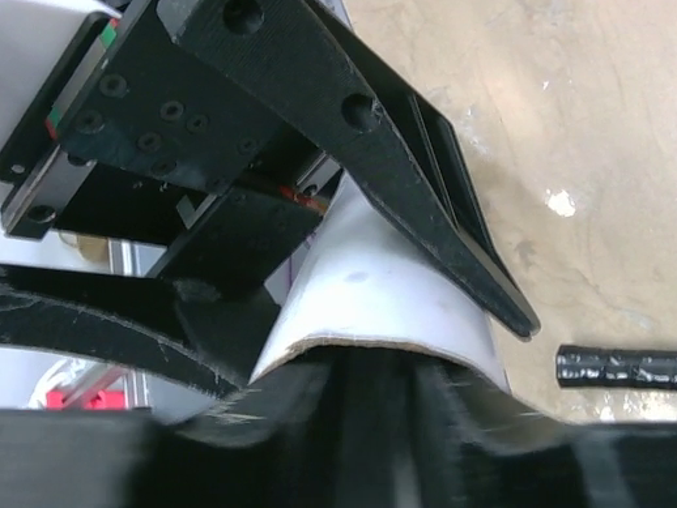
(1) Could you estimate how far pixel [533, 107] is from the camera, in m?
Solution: Somewhere near 0.402 m.
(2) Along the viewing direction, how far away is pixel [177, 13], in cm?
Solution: The depth is 9.8 cm.
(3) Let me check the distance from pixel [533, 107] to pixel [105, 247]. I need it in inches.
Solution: That's roughly 85.7 in.
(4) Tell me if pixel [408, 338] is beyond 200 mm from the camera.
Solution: No
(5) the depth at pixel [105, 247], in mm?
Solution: It's roughly 2251 mm from the lens.
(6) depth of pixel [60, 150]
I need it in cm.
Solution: I'd say 12.7 cm.
